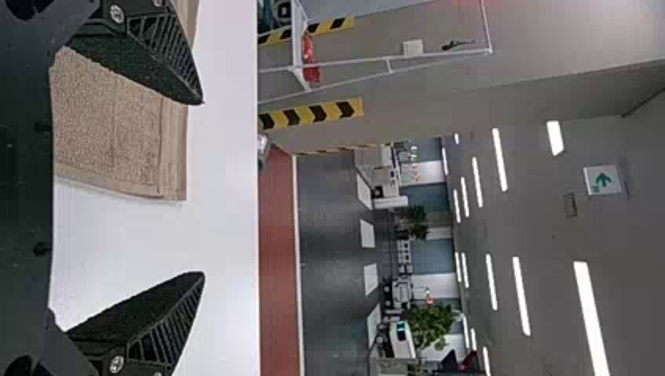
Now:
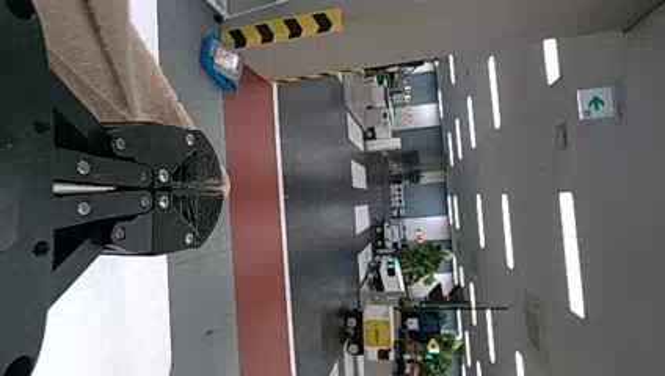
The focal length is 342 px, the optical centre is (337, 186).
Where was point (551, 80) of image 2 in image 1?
[556, 152]
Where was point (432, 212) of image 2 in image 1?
[439, 268]
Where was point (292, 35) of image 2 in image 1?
[317, 119]
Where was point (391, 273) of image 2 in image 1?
[401, 337]
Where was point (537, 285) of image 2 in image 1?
[557, 357]
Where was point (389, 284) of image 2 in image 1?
[400, 349]
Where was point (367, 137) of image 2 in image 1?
[375, 195]
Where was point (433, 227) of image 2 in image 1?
[441, 285]
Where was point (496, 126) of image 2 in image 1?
[503, 188]
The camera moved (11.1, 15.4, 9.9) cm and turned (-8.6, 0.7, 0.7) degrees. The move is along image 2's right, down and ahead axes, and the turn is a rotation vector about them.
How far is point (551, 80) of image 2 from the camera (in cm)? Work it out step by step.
Match in image 1: (556, 152)
Lens distortion: small
Without the rotation = (556, 152) rotated by (8.6, -0.7, -0.7) degrees = (555, 97)
Parallax in y = 97 - 80 = 17 px
Pixels from centre = 97 - 186 = -89 px
Depth = (focal length · move down - pixels from centre · move ahead) / parallax = (342 · 15.4 - (-89) · 9.9) / 17 = (5266.8 - (-881.1)) / 17 = 6147.9 / 17 = 361.6 cm
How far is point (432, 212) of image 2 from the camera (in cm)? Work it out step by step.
Match in image 1: (439, 268)
Lens distortion: small
Without the rotation = (439, 268) rotated by (8.6, -0.7, -0.7) degrees = (433, 214)
Parallax in y = 214 - 212 = 2 px, too small to triangulate
Depth by eye ≈ 1054.8 cm
